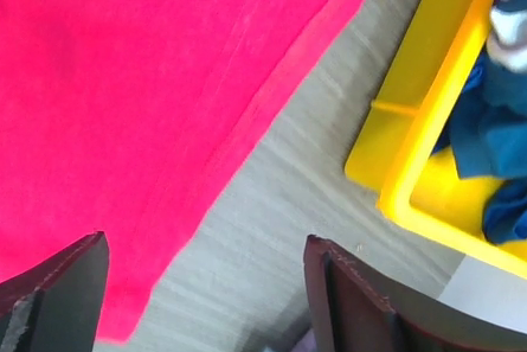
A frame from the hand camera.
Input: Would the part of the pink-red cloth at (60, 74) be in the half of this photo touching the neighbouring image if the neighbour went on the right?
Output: no
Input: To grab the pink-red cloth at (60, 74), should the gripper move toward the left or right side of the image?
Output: left
